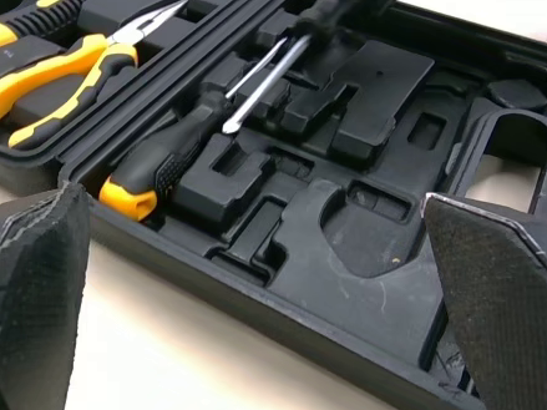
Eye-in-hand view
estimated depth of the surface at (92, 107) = 22.0 centimetres
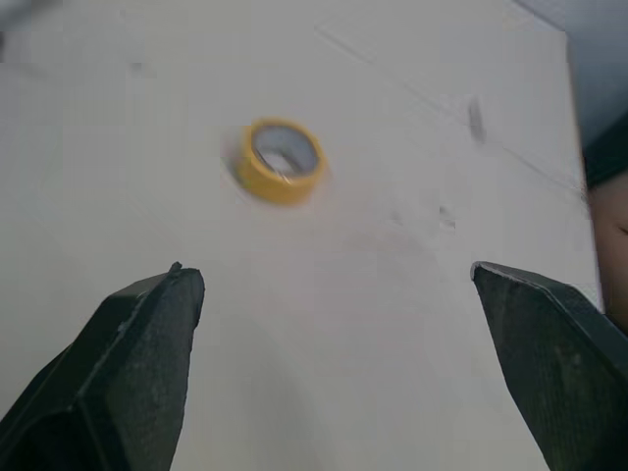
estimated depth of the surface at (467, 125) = 33.3 centimetres
